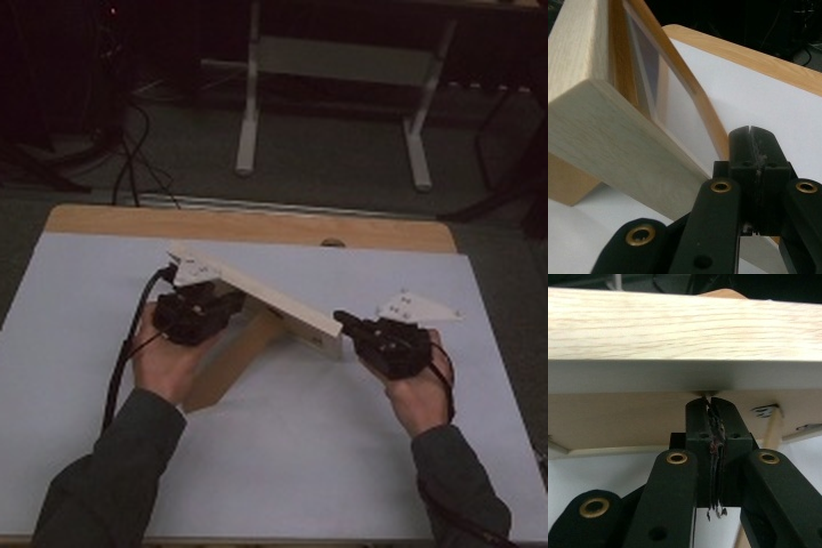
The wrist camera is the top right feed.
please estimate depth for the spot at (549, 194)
about 0.269 meters
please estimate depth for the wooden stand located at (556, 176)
about 0.256 meters
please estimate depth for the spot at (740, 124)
about 0.315 meters
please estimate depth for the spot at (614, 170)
about 0.082 meters
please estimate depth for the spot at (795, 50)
about 1.622 meters
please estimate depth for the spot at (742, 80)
about 0.390 meters
